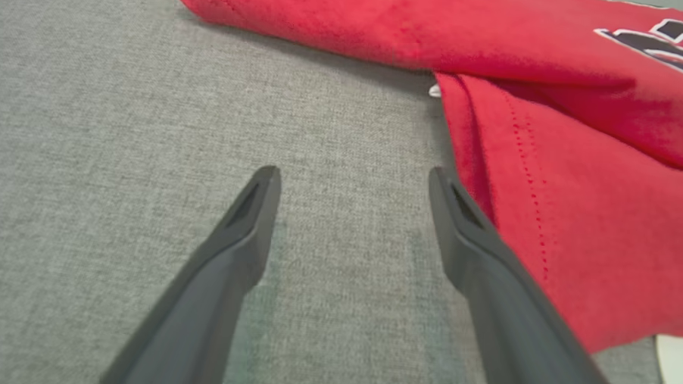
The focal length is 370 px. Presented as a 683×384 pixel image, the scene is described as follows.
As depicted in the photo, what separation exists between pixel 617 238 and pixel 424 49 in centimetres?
9.5

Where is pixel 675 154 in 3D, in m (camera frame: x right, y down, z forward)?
(0.127, -0.014, 0.134)

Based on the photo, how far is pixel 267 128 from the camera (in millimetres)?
141

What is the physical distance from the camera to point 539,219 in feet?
0.38

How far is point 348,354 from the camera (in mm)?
108

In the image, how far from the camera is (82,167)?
4.83 inches

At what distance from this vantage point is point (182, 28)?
164 mm

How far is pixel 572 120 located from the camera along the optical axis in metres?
0.13

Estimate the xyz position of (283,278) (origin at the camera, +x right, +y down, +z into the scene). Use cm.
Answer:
(-1.7, 2.6, 11.5)

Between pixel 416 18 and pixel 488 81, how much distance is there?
39 mm

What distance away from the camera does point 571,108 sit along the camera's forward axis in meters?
0.14

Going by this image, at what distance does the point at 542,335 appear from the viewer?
0.06m

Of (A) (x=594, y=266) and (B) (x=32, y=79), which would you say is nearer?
(A) (x=594, y=266)

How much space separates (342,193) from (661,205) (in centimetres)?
10.8

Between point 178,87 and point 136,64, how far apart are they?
23 mm

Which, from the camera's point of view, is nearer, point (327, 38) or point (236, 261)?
point (236, 261)

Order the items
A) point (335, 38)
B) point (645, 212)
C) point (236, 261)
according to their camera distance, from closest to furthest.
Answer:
point (236, 261)
point (645, 212)
point (335, 38)

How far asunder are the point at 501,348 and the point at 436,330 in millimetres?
49

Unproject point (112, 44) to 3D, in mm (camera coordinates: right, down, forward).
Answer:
(-100, -64, 154)

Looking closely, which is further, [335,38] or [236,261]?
[335,38]

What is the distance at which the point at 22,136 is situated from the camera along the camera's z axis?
126 millimetres

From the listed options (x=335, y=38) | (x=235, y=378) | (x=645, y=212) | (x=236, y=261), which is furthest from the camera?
(x=335, y=38)
